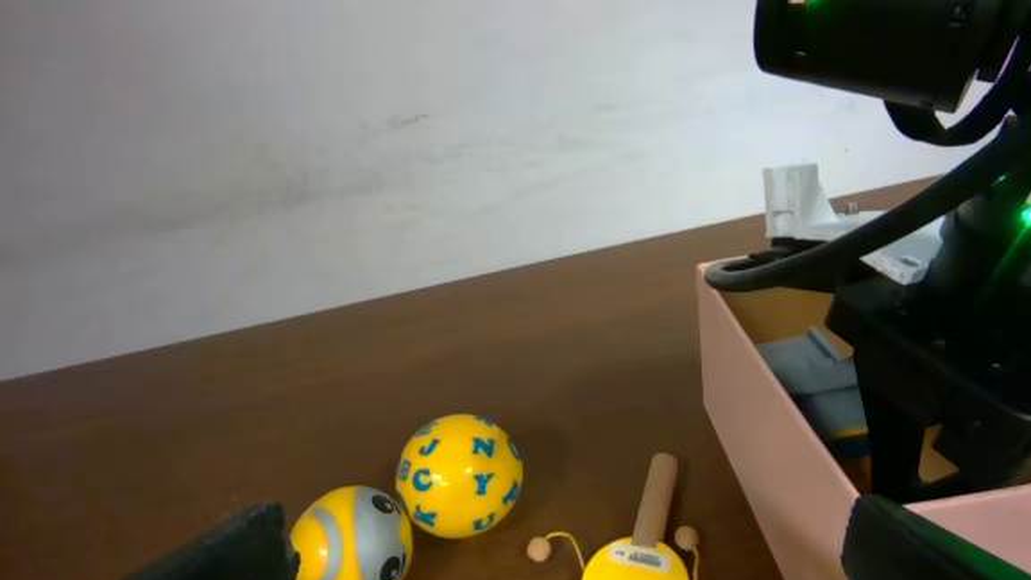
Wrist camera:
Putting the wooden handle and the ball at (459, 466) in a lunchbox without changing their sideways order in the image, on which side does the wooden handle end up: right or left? Right.
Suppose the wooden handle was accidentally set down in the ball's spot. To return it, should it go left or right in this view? Right.
